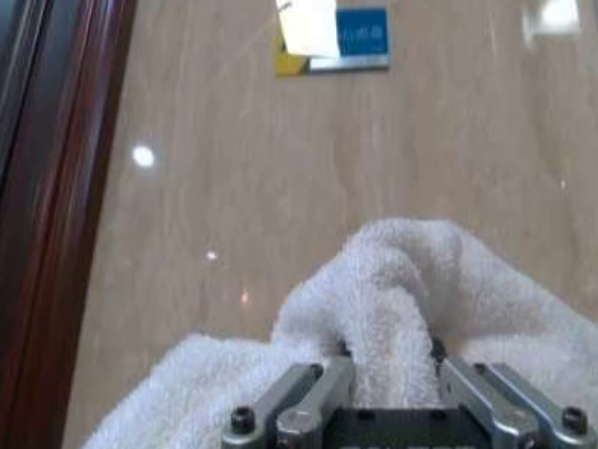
Operator: By how much does the camera's distance to the towel at (x=376, y=273) exceed its distance to the spot at (x=443, y=433)? Reply in plain English.
Robot: Approximately 5.5 centimeters.
Operator: When you look at this picture and think about how far things are from the camera, which would you say is nearer, the spot at (x=437, y=388) or the spot at (x=464, y=314)? Reply in plain English.
Robot: The nearer one is the spot at (x=437, y=388).
Operator: distance from camera to the spot at (x=403, y=394)? Reply in plain English.
Robot: Maybe 17.3 centimeters.
Operator: The spot at (x=437, y=195): less than 85 centimeters from camera? Write 1 for yes and 0 for no.
Robot: 1
Operator: How far does the spot at (x=368, y=344) lie from the point of view of this shot? Reply in plain English.
Robot: Somewhere near 18.2 centimeters.
